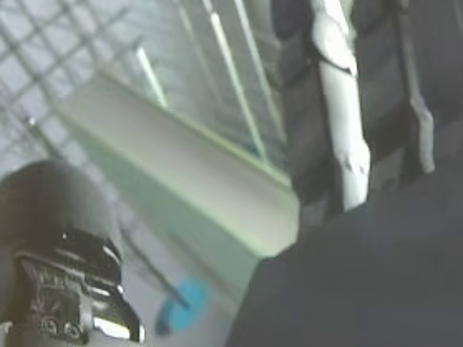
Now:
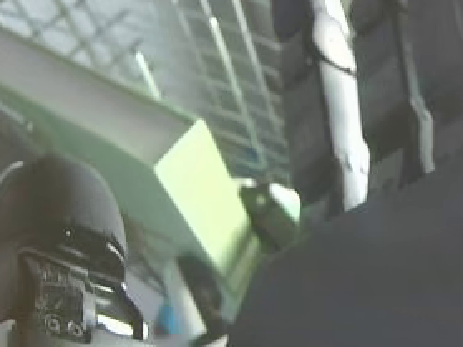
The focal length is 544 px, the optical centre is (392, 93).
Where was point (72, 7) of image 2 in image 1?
[73, 4]
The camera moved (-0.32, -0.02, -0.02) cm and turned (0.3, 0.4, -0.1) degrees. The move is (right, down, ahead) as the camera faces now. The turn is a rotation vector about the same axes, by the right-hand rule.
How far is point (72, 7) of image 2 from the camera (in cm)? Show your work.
Same point in image 1: (73, 4)
Lens distortion: small
Without the rotation = (73, 4) rotated by (-0.3, -0.4, 0.1) degrees = (68, 6)
Disparity in x = 68 − 72 = -4 px, too small to triangulate
Estimated depth ≈ 38.3 cm
